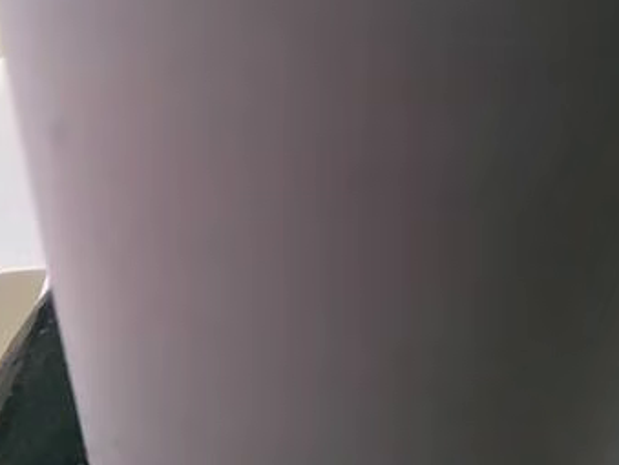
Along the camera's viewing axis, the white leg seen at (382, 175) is 4.9 cm out.
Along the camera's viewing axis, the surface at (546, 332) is 5.7 cm out.
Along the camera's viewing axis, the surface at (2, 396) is 6.3 cm out.
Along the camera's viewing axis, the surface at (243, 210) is 5.2 cm out.
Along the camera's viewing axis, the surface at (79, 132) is 5.4 cm out.
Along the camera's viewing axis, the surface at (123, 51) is 4.8 cm out.
